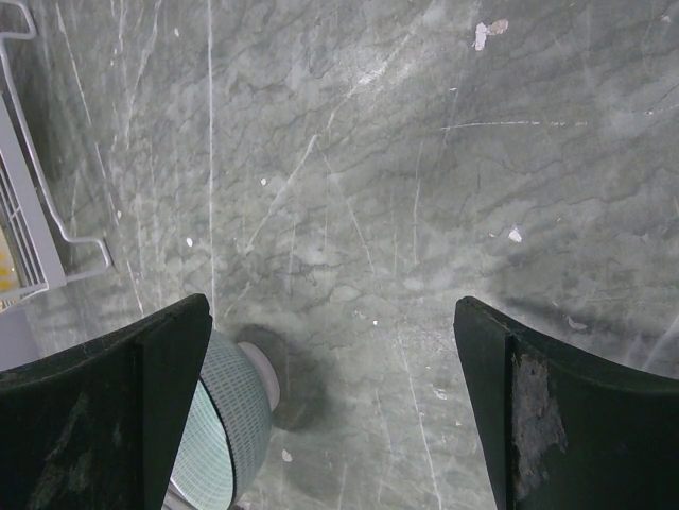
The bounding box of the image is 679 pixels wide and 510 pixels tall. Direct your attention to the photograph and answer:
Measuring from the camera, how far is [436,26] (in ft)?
0.477

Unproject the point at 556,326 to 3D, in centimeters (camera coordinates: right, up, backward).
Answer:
(7.2, -2.6, -14.4)

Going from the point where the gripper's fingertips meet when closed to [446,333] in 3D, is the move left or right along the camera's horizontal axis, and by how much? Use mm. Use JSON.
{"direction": "right", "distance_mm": 44}

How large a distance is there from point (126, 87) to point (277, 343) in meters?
0.213

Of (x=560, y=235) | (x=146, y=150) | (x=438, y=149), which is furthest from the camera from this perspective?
(x=146, y=150)

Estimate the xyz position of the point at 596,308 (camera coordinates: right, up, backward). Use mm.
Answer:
(81, -18, -134)

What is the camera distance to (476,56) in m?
0.139

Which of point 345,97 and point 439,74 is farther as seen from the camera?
point 345,97

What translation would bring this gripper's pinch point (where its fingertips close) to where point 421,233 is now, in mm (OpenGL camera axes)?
(33, 24, -20)

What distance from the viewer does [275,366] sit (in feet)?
0.851

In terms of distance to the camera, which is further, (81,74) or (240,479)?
(81,74)

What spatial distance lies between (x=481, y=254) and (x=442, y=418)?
7.9 cm

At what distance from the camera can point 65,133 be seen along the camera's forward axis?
1.294 ft

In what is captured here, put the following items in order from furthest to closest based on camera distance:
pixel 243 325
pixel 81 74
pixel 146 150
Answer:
pixel 81 74 → pixel 146 150 → pixel 243 325

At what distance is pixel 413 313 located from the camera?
0.597ft

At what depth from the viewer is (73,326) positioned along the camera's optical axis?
53.9cm

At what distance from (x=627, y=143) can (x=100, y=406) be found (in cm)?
14.7

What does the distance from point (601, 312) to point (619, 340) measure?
0.010 meters

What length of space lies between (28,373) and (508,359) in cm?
10.2

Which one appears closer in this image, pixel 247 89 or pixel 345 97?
pixel 345 97

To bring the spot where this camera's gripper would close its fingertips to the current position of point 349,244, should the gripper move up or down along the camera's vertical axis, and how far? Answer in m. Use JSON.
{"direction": "up", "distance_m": 0.020}

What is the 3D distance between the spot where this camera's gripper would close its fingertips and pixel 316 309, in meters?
0.075

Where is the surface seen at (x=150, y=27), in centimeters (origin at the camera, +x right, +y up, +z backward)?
(-12.4, 14.2, -26.0)

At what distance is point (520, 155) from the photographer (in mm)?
138

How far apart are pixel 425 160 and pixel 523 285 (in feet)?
0.191

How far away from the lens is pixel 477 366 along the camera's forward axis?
12.5 cm

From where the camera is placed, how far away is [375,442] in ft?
0.713
